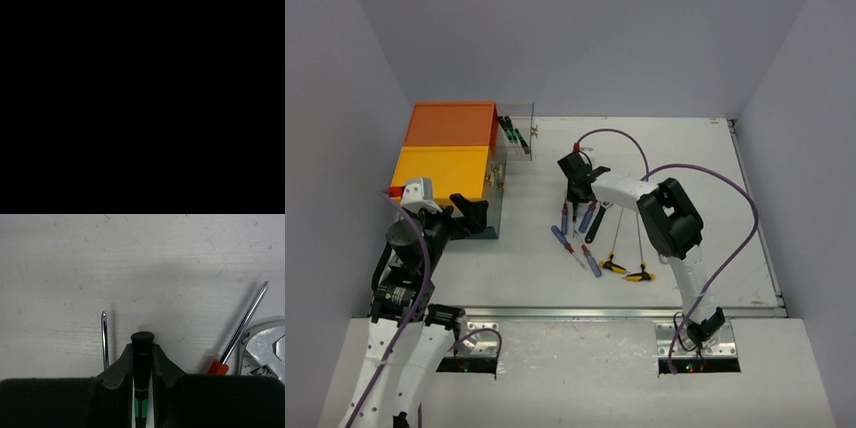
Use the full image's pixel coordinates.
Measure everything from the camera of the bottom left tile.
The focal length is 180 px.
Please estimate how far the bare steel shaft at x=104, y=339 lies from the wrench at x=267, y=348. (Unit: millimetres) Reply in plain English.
About 134 millimetres, straight-line.
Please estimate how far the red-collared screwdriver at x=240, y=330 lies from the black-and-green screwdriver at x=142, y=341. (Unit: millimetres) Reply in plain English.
About 78 millimetres, straight-line.
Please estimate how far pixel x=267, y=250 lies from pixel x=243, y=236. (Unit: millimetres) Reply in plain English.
About 21 millimetres, straight-line.
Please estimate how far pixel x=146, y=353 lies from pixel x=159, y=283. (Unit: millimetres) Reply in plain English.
About 58 millimetres, straight-line.
